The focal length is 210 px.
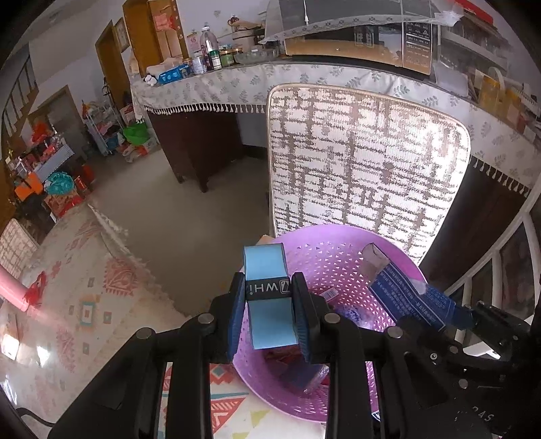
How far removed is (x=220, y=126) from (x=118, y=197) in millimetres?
1398

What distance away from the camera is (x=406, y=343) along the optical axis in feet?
0.179

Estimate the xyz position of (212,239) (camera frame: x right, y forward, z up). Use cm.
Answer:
(-36.2, 128.8, -9.2)

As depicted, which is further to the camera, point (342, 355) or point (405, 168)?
point (405, 168)

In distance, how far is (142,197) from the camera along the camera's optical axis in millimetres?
1711

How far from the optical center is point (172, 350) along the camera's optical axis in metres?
0.063

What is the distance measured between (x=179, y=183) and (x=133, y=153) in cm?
136.6

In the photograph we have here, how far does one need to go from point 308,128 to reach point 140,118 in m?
1.529

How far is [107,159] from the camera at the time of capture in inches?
105.82

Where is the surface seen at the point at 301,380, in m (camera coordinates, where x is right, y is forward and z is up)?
(0.043, 0.222, -0.211)

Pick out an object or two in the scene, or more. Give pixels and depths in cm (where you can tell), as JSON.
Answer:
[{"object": "purple perforated basket", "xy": [325, 257], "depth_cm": 27.8}, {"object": "black band", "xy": [267, 287]}, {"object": "patterned rug", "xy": [85, 297]}, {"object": "cluttered counter", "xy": [237, 81], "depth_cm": 68.5}]

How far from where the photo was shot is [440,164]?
26.0 centimetres

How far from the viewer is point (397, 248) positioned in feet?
0.665

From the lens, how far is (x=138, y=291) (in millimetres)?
230

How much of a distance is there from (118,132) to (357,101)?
392.5 centimetres

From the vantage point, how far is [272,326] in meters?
0.103

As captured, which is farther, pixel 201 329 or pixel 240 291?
pixel 240 291

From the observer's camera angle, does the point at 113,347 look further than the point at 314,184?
No
